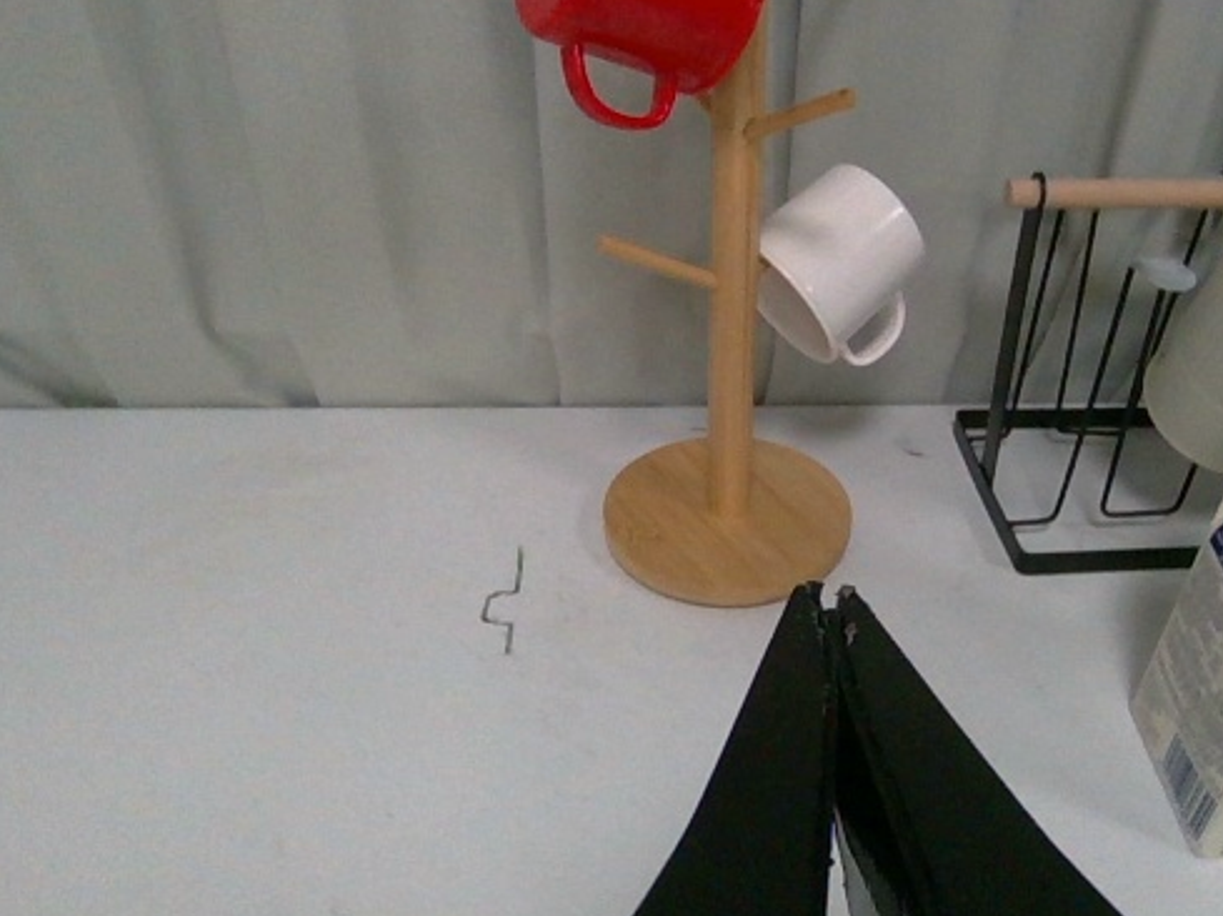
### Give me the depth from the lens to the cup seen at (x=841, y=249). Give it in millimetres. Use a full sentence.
The cup seen at (x=841, y=249) sits 442 mm from the camera.

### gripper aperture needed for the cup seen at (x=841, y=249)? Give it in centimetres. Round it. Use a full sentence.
The estimated width of the cup seen at (x=841, y=249) is 9 cm.

